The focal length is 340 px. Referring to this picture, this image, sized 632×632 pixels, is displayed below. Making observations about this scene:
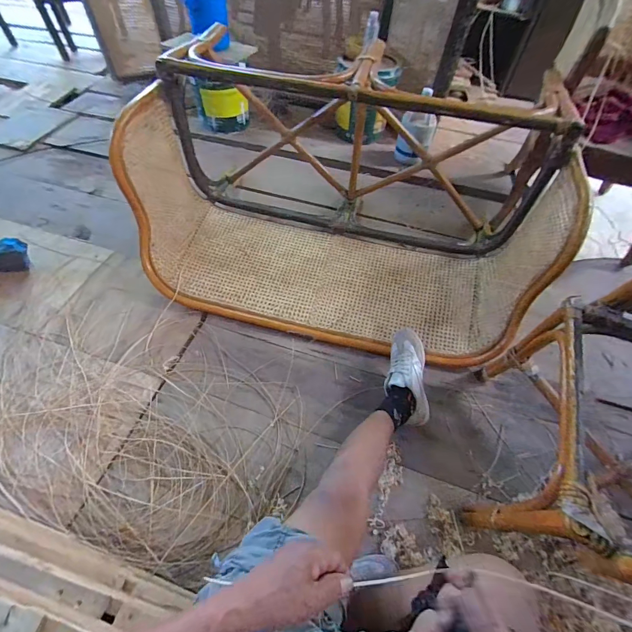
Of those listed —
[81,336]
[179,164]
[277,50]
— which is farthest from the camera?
[277,50]

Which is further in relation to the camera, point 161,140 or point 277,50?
point 277,50

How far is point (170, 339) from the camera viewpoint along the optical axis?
106.7 cm

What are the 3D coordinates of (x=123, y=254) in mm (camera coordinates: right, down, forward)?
(-728, -235, 1298)

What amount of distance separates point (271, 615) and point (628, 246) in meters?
1.669

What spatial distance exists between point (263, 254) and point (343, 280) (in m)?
0.293

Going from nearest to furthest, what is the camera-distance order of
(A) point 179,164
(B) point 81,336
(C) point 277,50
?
(B) point 81,336 → (A) point 179,164 → (C) point 277,50

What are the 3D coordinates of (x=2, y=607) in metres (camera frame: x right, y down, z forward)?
(-0.430, 0.400, 0.470)

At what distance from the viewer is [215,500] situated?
32.00 inches

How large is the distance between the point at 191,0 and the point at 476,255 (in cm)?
152.9

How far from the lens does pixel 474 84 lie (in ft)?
6.888

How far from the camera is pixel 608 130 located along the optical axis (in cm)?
108.8

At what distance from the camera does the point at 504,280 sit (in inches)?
40.67

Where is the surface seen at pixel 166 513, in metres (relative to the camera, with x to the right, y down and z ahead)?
(-0.346, 0.456, 0.793)

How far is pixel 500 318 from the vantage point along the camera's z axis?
1.025 m

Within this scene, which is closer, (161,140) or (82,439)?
(82,439)

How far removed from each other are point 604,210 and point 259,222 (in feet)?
5.026

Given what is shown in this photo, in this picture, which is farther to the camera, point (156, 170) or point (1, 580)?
point (156, 170)

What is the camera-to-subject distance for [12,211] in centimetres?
141.1

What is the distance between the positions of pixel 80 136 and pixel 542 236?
210.1 cm

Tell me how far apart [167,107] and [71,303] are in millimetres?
696

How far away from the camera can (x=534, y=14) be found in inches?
72.19

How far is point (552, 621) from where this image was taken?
70.5 cm
